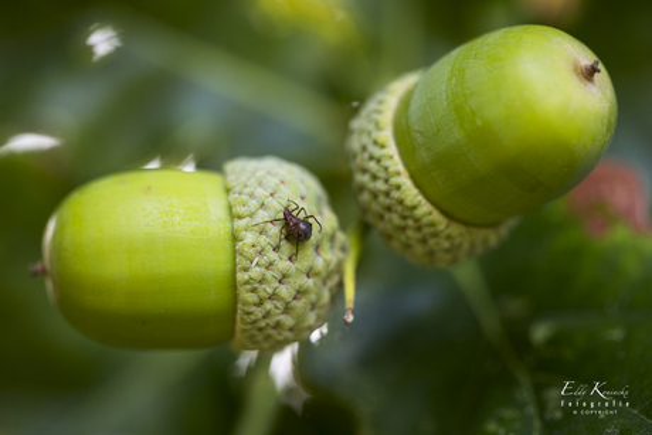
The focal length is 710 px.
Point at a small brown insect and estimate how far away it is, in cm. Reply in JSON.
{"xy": [295, 224], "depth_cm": 5.9}
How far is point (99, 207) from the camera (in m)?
0.06
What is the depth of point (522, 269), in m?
0.08
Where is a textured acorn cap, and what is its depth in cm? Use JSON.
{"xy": [275, 264], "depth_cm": 6.0}
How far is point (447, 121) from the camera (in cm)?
5.8
